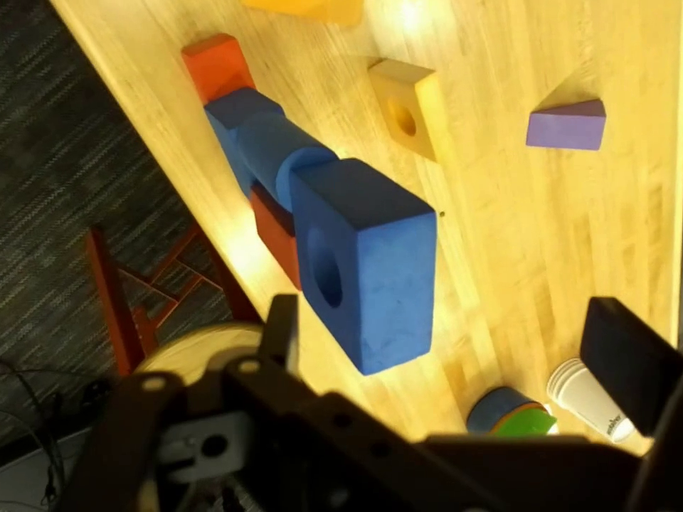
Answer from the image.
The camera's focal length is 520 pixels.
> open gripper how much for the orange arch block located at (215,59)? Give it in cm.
4.0 centimeters
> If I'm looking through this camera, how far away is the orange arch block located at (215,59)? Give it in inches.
14.4 inches
